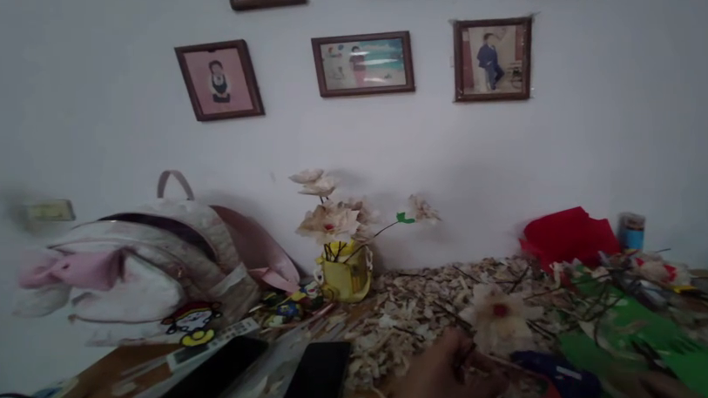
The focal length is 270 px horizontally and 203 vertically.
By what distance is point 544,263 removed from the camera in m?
0.49

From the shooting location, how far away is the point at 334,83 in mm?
559

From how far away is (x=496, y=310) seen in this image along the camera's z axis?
242 mm

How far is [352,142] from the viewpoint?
0.61 meters

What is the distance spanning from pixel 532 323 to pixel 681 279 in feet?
0.84

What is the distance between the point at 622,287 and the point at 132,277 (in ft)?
2.67

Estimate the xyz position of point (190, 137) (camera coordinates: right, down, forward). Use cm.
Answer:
(-36.0, -19.2, 69.2)

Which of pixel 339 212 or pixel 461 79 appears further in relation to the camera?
pixel 461 79

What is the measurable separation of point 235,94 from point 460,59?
0.49 m

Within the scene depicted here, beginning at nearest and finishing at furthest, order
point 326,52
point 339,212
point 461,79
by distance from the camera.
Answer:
point 339,212, point 461,79, point 326,52

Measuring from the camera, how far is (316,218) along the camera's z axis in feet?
1.34

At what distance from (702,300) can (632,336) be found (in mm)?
238

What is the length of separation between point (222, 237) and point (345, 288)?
27.7cm

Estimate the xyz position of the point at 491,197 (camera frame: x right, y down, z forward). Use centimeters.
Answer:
(31.3, -0.3, 57.7)

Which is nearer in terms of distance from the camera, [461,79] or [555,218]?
[461,79]

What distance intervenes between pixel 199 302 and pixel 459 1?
0.86 m

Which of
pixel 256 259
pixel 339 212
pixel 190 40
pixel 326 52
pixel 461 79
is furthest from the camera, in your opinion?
pixel 256 259

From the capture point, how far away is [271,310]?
624 mm

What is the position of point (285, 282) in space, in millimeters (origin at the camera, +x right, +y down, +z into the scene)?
(-143, 247, 707)

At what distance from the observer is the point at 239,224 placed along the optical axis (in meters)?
0.74

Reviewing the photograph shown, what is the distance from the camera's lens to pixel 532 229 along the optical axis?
55.3 cm

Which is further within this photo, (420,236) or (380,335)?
(420,236)

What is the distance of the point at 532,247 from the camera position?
494mm
